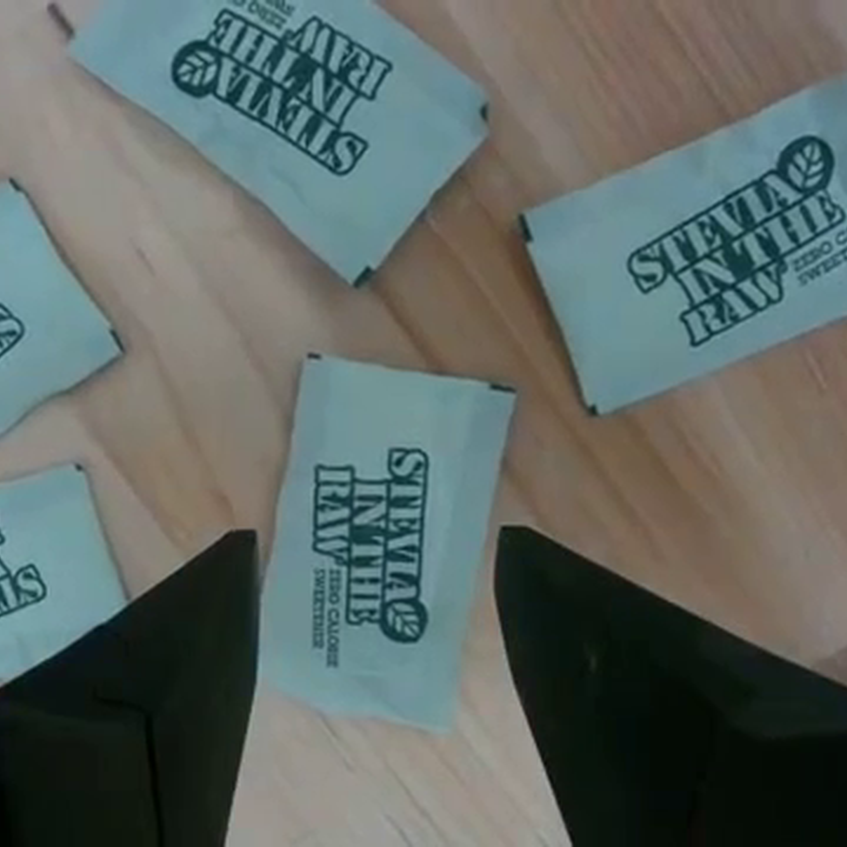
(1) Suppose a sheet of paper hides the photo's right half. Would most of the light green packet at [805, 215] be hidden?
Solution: yes
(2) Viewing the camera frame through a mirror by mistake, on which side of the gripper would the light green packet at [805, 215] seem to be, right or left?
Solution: left
